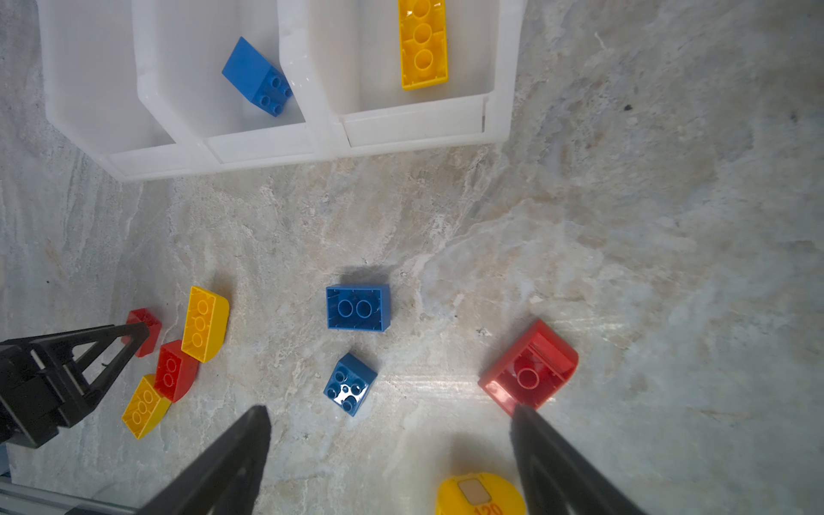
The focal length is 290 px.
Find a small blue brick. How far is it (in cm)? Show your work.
Pixel: (253, 76)
Opposite edges: (243, 94), (270, 64)
Size in the image = √((270 − 243)² + (94 − 64)²) = 40 px
Real size ≈ 3.2 cm
Depth = focal length × real size ÷ size in the image = 290 × 3.2 ÷ 40 = 23.2 cm
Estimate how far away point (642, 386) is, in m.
0.19
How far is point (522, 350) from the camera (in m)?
0.19
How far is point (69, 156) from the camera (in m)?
0.36
